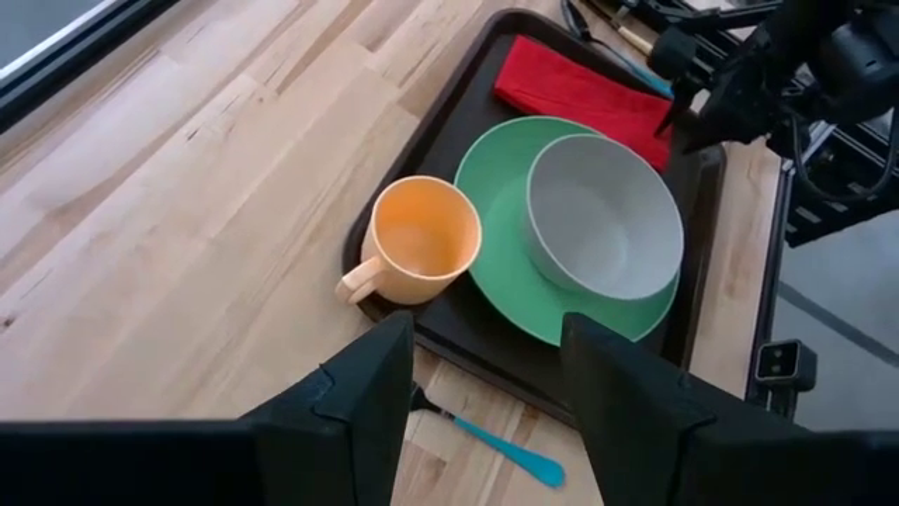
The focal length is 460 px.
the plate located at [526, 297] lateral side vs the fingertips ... right
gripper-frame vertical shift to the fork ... down: 25.2 cm
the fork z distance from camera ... 39.6 cm
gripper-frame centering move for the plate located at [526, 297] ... right: 6.1 cm / down: 13.5 cm
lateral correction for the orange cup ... left: 3.8 cm
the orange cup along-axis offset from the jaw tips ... 30.8 cm
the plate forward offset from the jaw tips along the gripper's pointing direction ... 31.3 cm
